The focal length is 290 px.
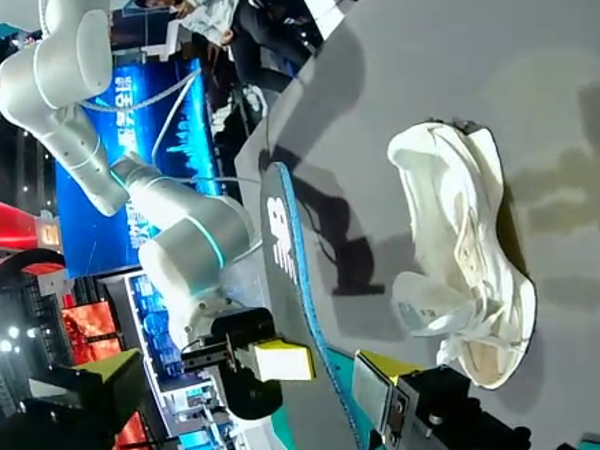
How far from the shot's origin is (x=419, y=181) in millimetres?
283

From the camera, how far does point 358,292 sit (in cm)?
52.3

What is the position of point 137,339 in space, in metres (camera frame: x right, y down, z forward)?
(-3.624, 2.556, 5.431)

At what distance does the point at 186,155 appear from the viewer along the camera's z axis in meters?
2.267

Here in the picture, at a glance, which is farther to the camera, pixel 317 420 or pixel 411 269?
pixel 411 269

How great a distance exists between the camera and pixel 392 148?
0.813 ft

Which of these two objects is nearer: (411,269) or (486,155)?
(486,155)

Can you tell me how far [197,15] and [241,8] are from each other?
32.1 cm

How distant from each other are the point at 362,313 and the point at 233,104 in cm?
310.2

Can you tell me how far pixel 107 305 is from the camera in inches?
208.82

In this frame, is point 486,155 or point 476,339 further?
point 486,155

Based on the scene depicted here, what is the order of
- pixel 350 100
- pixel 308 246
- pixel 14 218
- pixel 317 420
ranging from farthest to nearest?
1. pixel 14 218
2. pixel 308 246
3. pixel 350 100
4. pixel 317 420

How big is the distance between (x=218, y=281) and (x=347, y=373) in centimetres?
30.5

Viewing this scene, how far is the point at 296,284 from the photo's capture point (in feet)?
0.541

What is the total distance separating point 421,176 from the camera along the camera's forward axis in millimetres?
282

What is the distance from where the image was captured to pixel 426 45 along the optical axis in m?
0.291

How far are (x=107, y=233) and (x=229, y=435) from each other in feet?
15.656

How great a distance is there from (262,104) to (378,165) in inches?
94.51

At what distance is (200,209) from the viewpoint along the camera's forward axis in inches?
16.65

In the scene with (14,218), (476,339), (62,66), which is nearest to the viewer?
(476,339)

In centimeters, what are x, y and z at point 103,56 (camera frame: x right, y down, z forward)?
(-26.8, -25.4, 29.4)

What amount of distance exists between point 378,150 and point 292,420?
373 millimetres

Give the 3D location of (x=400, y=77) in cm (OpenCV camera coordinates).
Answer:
(14.3, -20.3, 34.6)
